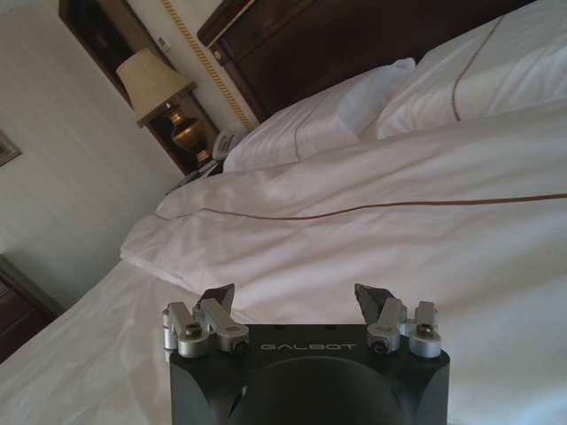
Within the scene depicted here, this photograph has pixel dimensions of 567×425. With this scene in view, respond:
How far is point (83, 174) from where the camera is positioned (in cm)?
292.4

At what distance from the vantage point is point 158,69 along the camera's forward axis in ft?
6.25

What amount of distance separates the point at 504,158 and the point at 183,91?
1.98m

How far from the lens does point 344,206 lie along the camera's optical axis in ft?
1.52

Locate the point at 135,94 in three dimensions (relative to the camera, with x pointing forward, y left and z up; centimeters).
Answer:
(192.1, 80.5, 67.6)

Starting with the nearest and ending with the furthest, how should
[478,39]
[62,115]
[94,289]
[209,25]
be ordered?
[478,39]
[94,289]
[209,25]
[62,115]

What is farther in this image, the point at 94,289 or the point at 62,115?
the point at 62,115

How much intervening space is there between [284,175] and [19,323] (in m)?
2.52

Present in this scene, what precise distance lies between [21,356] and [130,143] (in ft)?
7.91

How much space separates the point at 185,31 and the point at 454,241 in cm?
193.6

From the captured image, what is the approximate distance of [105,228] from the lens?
3014mm

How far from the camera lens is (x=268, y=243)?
54.5 centimetres

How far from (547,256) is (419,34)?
3.317 feet

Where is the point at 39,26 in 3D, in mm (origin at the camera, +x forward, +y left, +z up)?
(2760, 1929, 1523)

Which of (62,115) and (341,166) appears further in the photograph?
(62,115)

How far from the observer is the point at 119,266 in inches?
50.33

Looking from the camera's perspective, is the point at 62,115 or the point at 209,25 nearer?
the point at 209,25

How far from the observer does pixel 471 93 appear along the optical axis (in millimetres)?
639

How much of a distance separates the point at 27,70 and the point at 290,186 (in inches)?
120.80

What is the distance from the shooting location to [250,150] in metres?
1.42

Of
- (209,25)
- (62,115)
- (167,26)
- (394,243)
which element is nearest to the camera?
(394,243)

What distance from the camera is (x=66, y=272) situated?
2.85 meters

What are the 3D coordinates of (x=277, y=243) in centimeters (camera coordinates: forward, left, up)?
(52.8, 0.3, -4.2)
